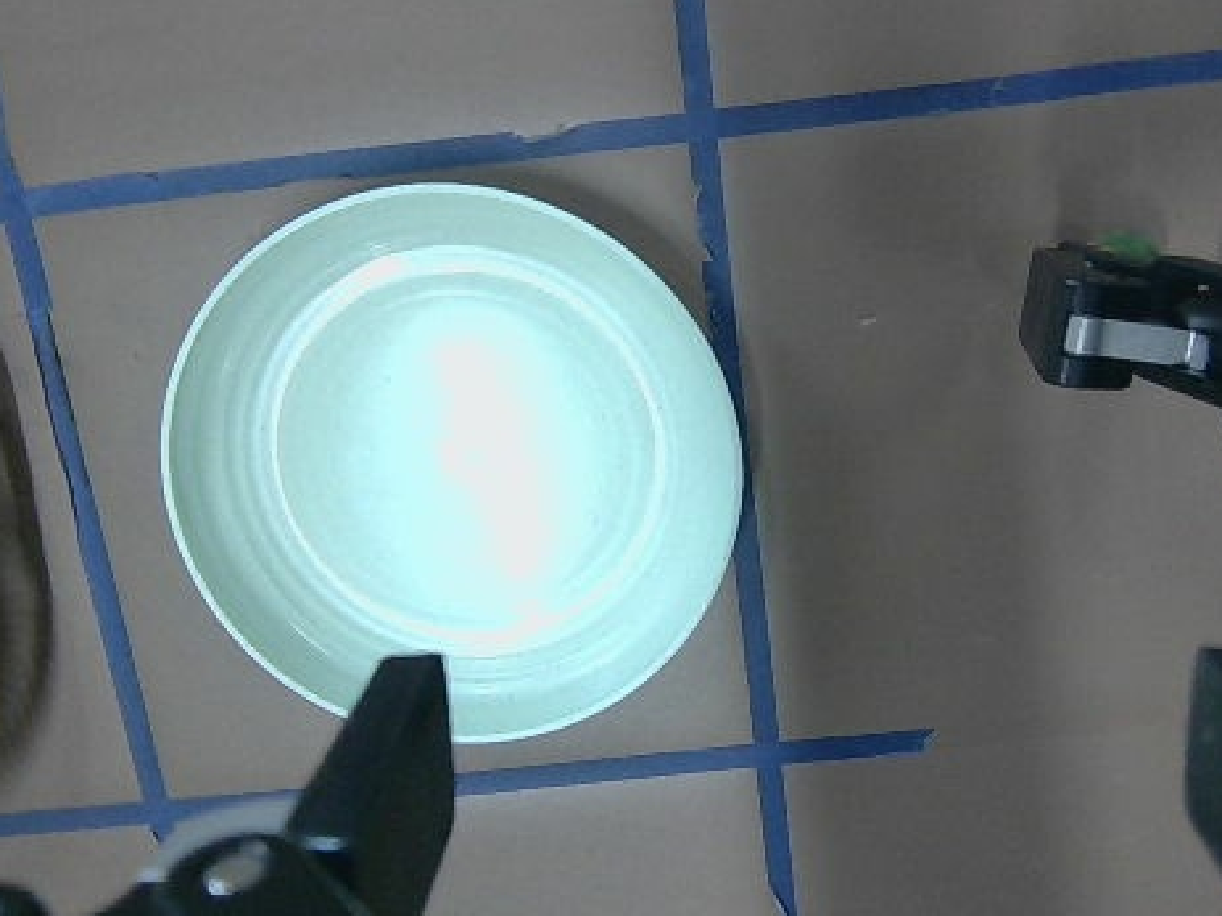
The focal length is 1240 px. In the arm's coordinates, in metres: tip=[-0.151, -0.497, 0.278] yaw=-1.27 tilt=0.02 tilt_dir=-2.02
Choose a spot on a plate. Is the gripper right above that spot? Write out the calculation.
Plate: at (450, 455)
Spot straight below the gripper: (770, 323)
Offset right in the picture ~ -0.114 m
Offset up in the picture ~ -0.044 m
Picture right, in the arm's axes = (cos(yaw), sin(yaw)) = (cos(-1.27), sin(-1.27)) = (0.296, -0.955)
Picture up, in the arm's axes = (-sin(yaw), cos(yaw)) = (0.955, 0.296)
Move = offset right * picture right + offset up * picture up = -0.114 * (0.296, -0.955) + (-0.044) * (0.955, 0.296) = (-0.076, 0.096) m
New position = tip + move = (-0.151, -0.497) + (-0.076, 0.096) = (-0.227, -0.401) m
Length of the move = sqrt((-0.076)**2 + 0.096**2) = 0.122 m
Lined up (within 0.02 m)? 0.122 >= 0.02, so no
